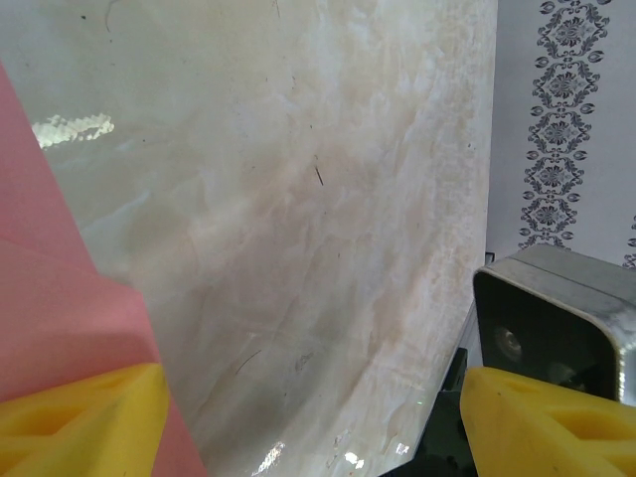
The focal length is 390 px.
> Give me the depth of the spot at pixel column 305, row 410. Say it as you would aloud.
Seventeen centimetres.
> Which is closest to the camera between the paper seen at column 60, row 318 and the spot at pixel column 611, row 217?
The paper seen at column 60, row 318.
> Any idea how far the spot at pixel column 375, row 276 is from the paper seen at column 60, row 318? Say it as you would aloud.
Seventeen centimetres.
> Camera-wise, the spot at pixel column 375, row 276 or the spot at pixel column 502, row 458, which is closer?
The spot at pixel column 502, row 458.
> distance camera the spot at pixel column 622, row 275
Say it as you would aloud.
Eight centimetres.
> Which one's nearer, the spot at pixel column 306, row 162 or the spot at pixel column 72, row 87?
The spot at pixel column 72, row 87.
